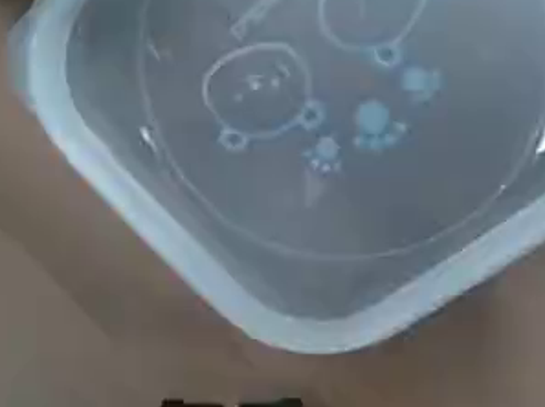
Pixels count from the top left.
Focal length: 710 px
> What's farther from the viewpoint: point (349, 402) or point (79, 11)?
Point (349, 402).
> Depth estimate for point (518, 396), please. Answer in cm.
Approx. 17.9 centimetres.
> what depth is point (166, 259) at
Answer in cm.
Approx. 17.8 centimetres.
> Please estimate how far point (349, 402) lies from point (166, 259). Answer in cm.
Approx. 6.2 centimetres.
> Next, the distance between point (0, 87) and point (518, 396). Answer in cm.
Approx. 14.9 centimetres.
